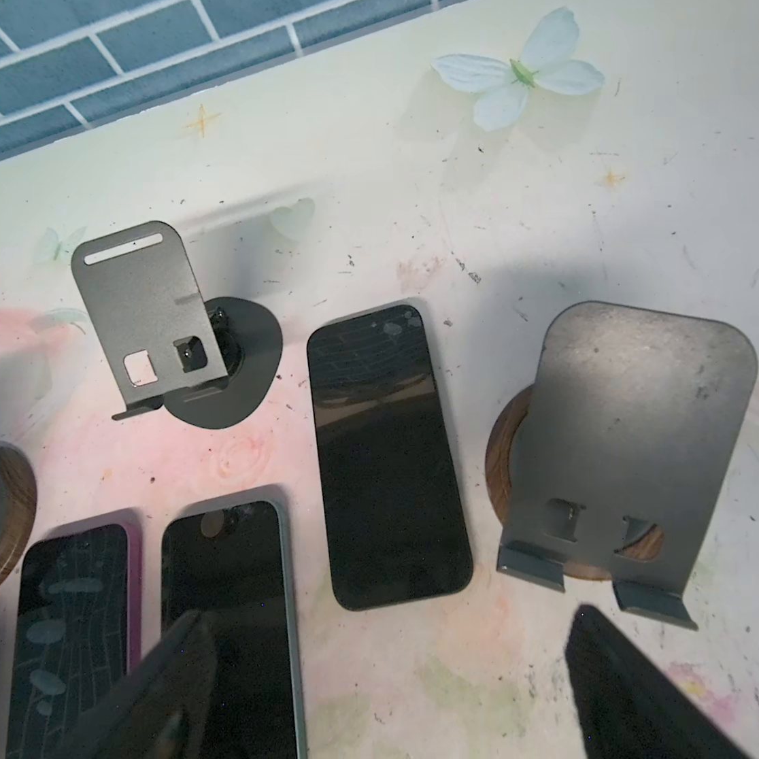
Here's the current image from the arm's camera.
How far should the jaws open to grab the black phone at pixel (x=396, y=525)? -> 0.072 m
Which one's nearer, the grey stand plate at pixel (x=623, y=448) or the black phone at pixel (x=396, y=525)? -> the grey stand plate
